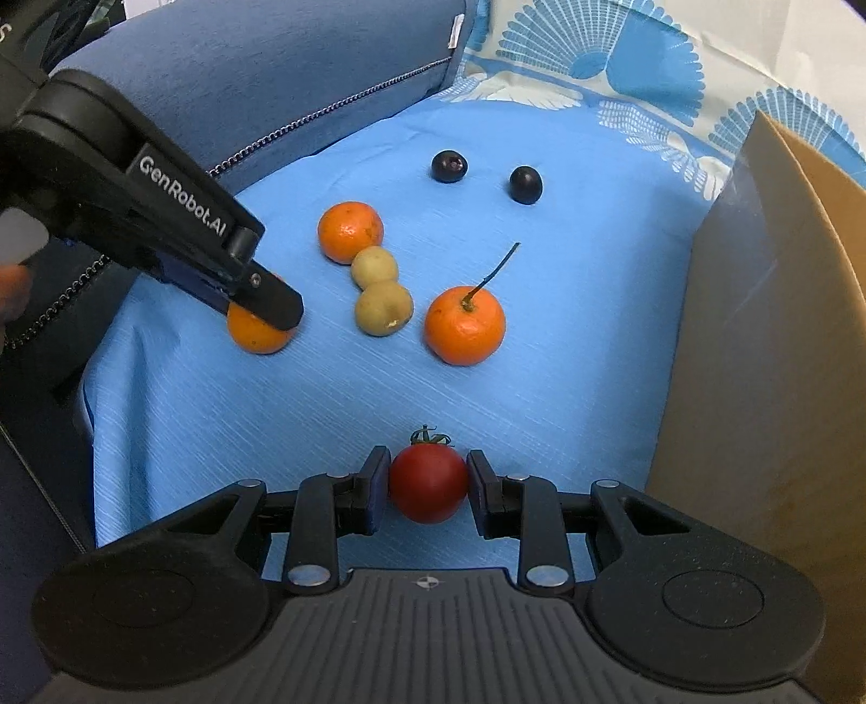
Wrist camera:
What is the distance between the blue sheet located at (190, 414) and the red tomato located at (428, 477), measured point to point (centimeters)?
about 12.4 cm
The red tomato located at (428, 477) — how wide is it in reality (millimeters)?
about 28 mm
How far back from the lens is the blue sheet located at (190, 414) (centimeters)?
about 17.3 cm
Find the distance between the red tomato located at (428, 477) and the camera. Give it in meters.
about 0.133 m
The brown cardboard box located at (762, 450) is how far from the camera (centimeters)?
about 9.1 cm
